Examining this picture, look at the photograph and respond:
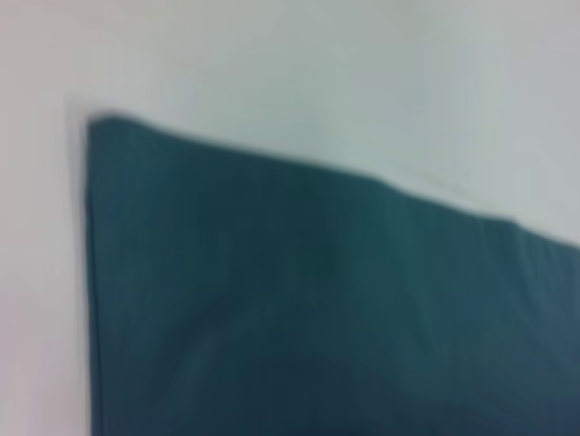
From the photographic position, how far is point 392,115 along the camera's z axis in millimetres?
428

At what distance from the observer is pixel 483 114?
1.704ft

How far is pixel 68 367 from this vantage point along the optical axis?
219mm

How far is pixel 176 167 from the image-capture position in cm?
28.5

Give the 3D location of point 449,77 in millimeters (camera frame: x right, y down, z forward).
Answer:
(136, -120, 507)

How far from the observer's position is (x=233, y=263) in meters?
0.284

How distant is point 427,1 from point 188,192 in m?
0.360

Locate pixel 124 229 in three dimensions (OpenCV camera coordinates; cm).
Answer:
(-7.1, 0.5, 25.1)

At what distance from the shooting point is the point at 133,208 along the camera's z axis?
0.259 metres

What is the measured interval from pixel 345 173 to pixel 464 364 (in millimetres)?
137

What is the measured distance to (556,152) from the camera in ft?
1.913

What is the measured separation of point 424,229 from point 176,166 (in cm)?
18.3

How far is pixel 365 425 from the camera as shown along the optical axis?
0.959ft

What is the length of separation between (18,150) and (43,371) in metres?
0.091

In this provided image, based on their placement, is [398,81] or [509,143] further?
[509,143]

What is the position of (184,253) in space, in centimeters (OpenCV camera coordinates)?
(-4.8, 1.6, 26.8)

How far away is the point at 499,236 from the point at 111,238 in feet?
1.014

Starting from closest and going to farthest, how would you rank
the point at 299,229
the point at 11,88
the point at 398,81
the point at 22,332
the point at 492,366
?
1. the point at 22,332
2. the point at 11,88
3. the point at 299,229
4. the point at 492,366
5. the point at 398,81

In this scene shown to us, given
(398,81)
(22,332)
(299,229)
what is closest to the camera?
(22,332)

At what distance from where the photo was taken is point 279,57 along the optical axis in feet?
1.226

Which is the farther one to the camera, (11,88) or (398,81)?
(398,81)

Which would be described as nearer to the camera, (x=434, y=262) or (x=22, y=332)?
(x=22, y=332)

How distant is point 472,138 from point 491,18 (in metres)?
0.200
